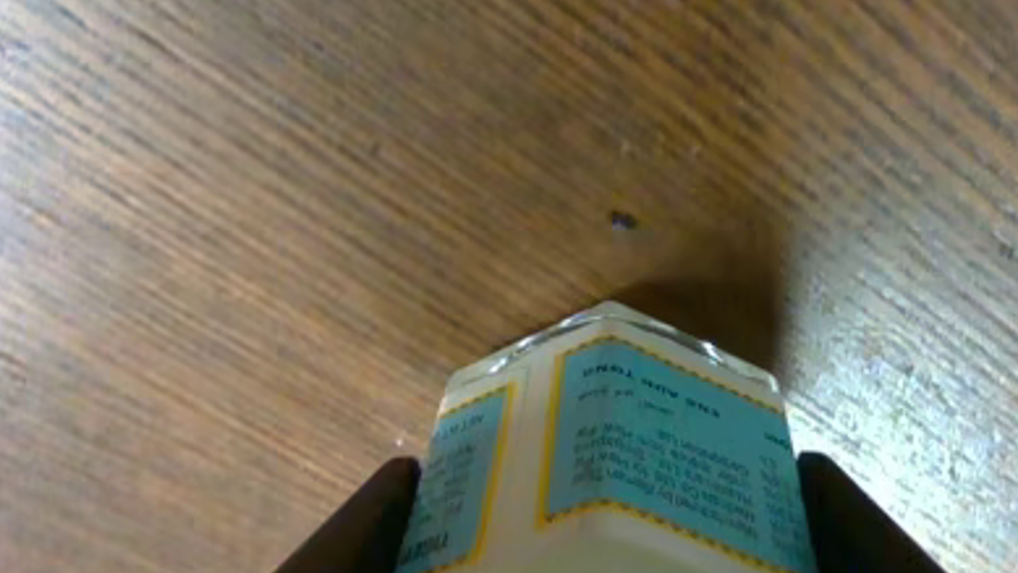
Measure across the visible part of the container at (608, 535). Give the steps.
Actual span ≈ 3.8 cm
Edges: (420, 486), (796, 486)
Span in pixels = 796 - 420 = 376 px
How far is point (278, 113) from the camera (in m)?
0.09
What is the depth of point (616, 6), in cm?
8.1
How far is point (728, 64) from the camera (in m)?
0.08
